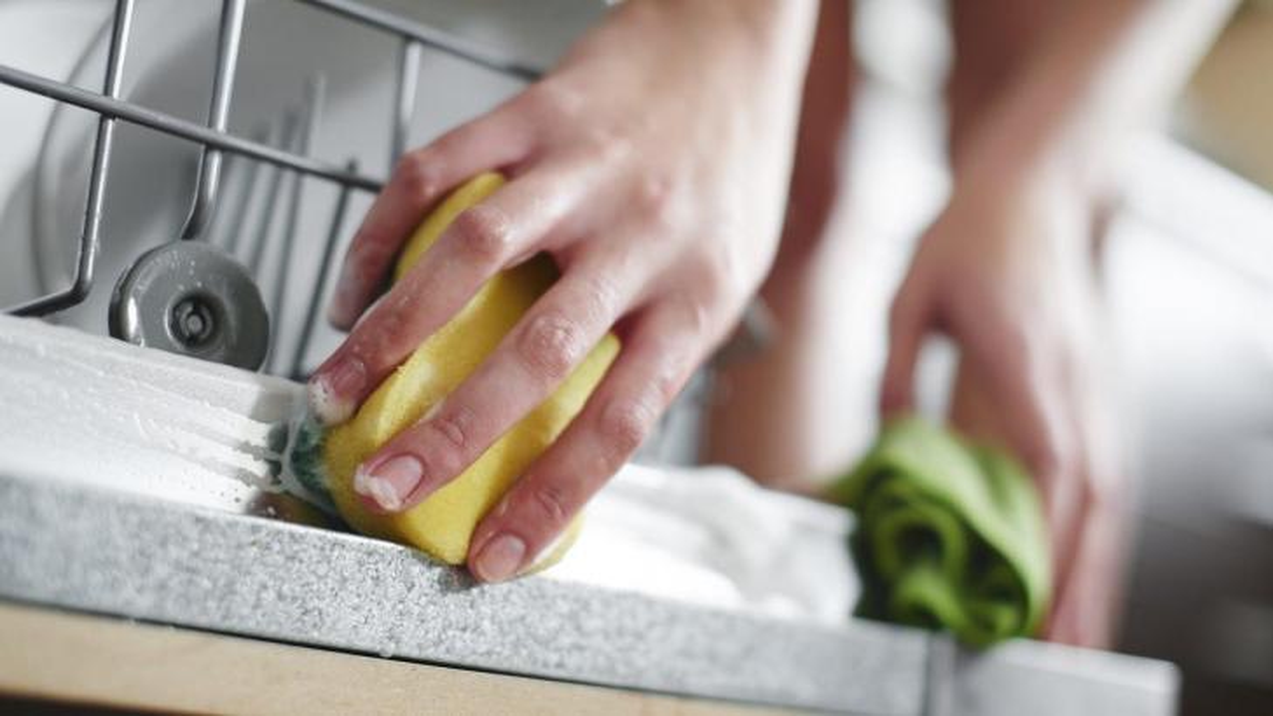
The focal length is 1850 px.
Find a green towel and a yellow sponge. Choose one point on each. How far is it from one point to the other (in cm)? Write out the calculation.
Green towel: at (947, 535), depth: about 58.7 cm
Yellow sponge: at (446, 376), depth: about 43.6 cm
Offset across the image: about 15.2 cm
Depth offset = 58.7 - 43.6 = 15.1 cm
Distance = sqrt(offset across the image^2 + depth offset^2) = sqrt(15.2^2 + 15.1^2) = 21.4 cm
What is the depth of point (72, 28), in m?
0.454
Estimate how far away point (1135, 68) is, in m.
0.760
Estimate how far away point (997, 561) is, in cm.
58.6
